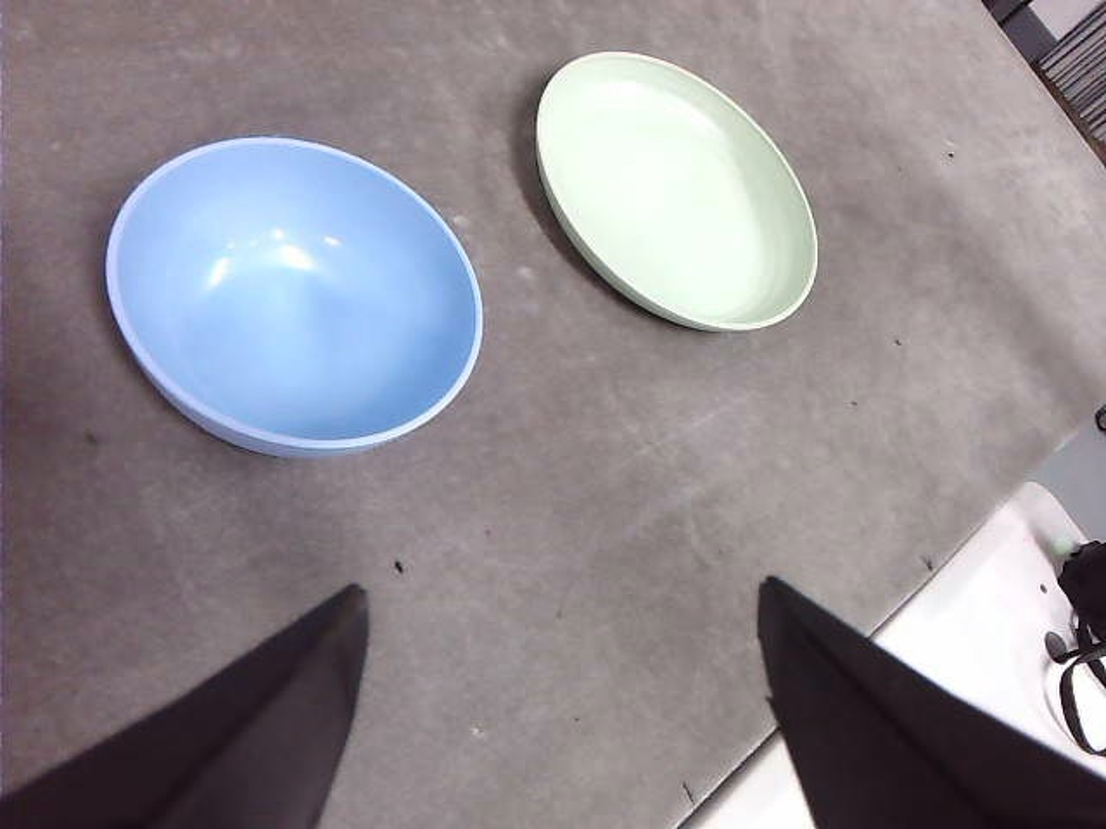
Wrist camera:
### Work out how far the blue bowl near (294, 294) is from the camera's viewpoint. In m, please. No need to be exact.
0.34 metres

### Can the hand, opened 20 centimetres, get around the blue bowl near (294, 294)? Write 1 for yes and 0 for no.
1

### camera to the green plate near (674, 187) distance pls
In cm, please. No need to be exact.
50 centimetres

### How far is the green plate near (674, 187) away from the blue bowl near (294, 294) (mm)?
265 millimetres

